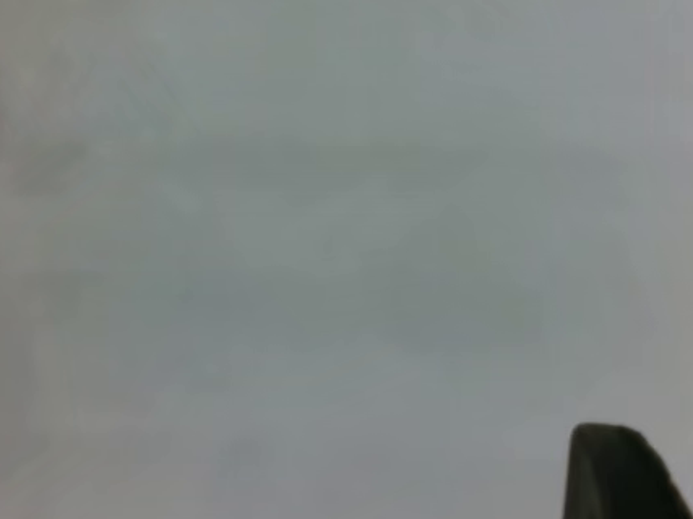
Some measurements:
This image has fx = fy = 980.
Distance, the spot at column 54, row 388 to the spot at column 563, row 381 (centimetres)? Leave out the unit.
25.6
depth check: the spot at column 132, row 271 vs the spot at column 317, row 20, which is farther
spot at column 317, row 20
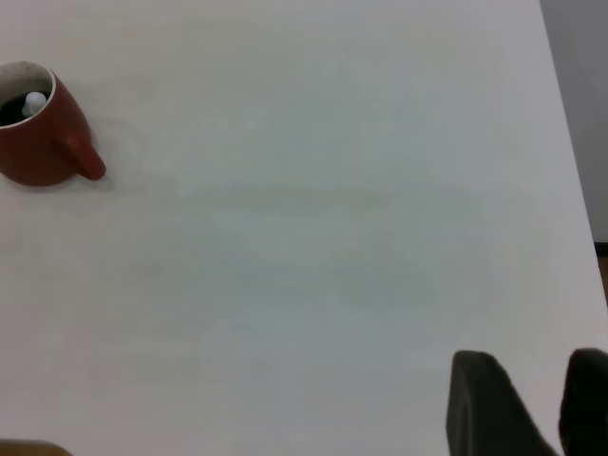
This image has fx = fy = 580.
Distance, the spoon at column 35, row 100 to the spot at column 381, row 47 (centimetres)? Leave out the unit.
37.0
depth check: the spot at column 561, row 47 vs the spoon at column 35, row 100, which is farther
spot at column 561, row 47
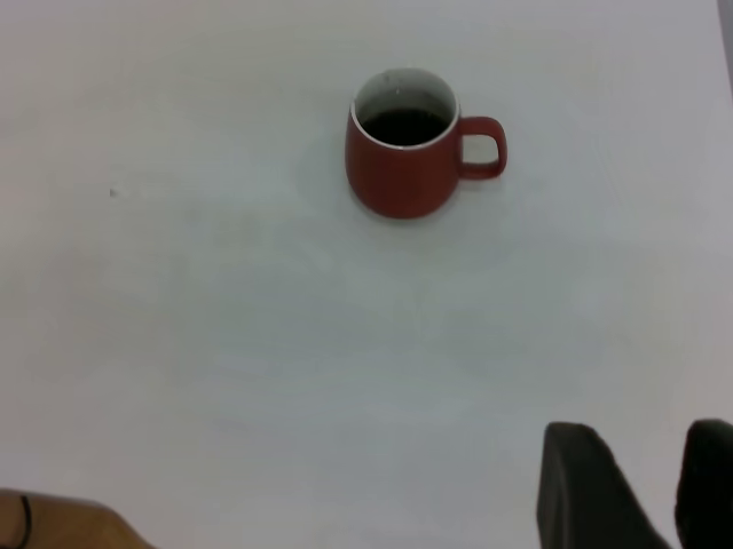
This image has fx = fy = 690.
Distance, the cup at column 400, row 170 to the spot at column 24, row 496 (centimetres)? Leave out the unit.
34.1
